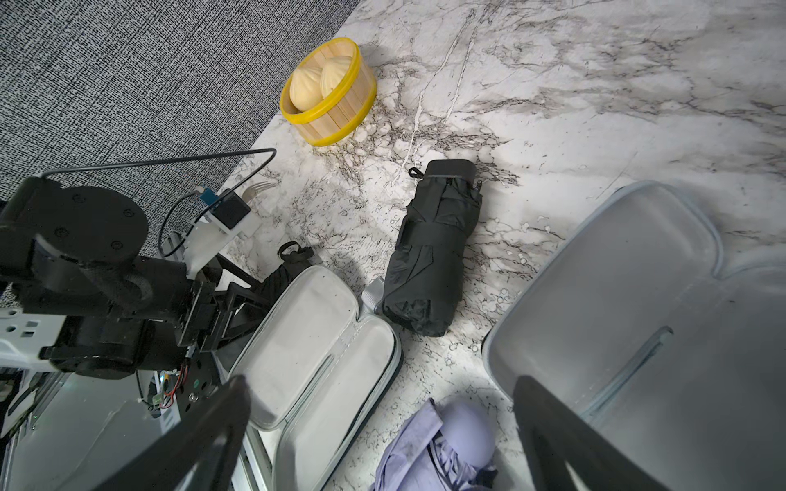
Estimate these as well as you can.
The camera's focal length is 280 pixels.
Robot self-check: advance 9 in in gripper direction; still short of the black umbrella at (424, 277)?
Nope
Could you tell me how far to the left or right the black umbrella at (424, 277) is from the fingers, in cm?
Roughly 3.6 cm right for the black umbrella at (424, 277).
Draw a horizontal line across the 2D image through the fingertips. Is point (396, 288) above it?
Yep.
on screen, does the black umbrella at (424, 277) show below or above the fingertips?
The black umbrella at (424, 277) appears above the fingertips in the photo.
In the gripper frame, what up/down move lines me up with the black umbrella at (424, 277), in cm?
The TCP, moving up or down in gripper coordinates to center on the black umbrella at (424, 277), needs to go 5.2 cm down.
